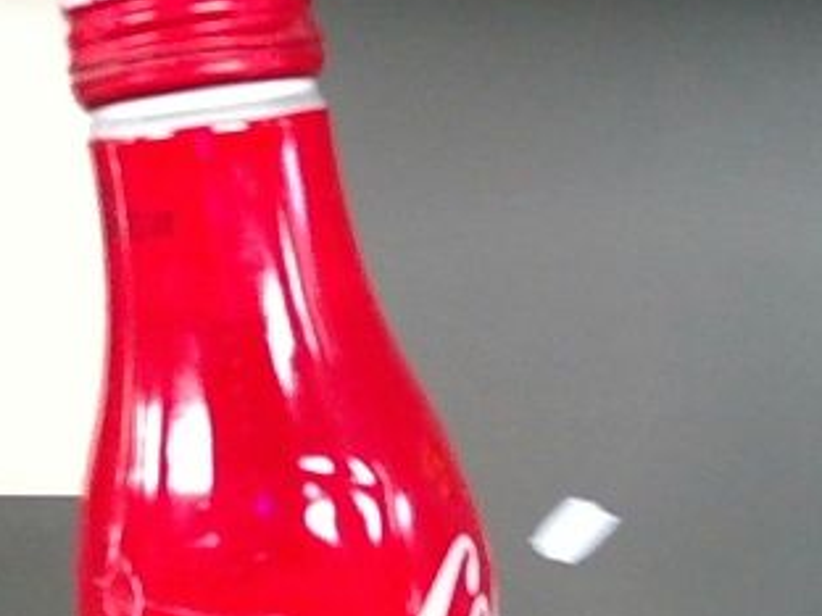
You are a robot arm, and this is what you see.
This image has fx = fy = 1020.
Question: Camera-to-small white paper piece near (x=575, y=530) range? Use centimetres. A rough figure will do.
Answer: 44

